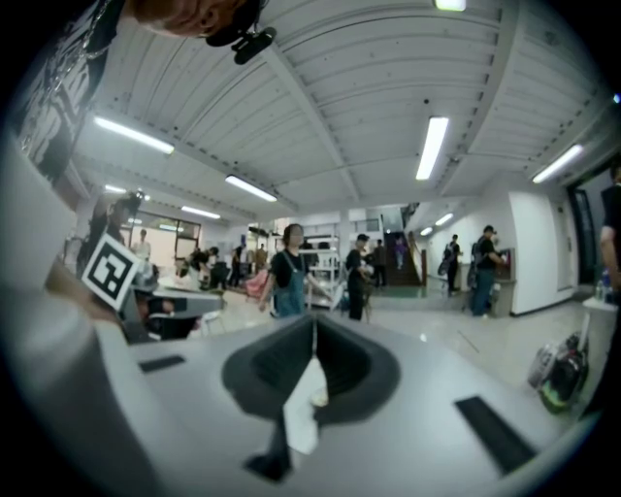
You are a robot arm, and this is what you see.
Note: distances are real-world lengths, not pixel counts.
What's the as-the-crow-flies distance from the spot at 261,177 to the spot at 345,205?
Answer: They're about 2.23 m apart.
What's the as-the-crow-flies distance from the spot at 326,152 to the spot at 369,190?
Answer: They're about 1.66 m apart.
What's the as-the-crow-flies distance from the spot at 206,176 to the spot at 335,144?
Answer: They're about 2.71 m apart.
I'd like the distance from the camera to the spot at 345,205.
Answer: It's 3.79 m away.
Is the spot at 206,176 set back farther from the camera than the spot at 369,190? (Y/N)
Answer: N
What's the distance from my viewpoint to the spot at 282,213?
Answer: Around 4.66 m.
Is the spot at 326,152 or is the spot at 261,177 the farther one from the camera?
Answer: The spot at 261,177 lies farther out.
